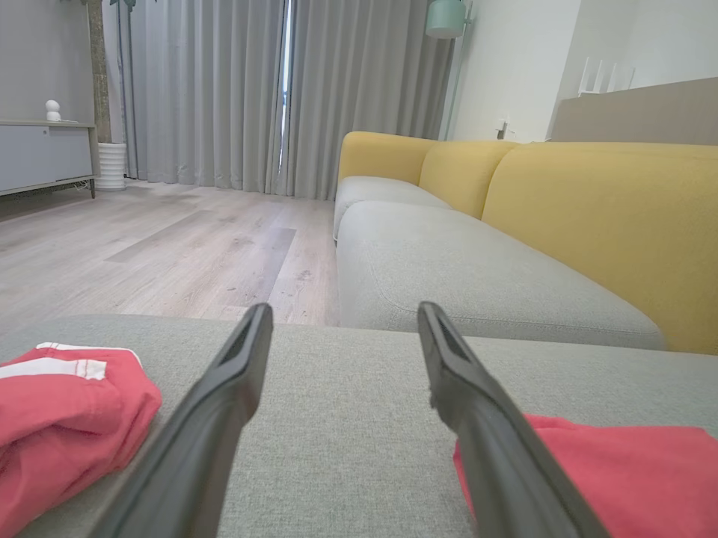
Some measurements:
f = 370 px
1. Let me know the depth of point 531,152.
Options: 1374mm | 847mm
1374mm
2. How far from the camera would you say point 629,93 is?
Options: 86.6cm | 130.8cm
130.8cm
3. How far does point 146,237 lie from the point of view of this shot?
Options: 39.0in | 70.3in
70.3in
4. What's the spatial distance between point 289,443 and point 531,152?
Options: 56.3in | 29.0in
56.3in
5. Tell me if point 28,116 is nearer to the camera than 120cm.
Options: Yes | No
No
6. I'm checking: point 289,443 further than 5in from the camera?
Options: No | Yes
Yes
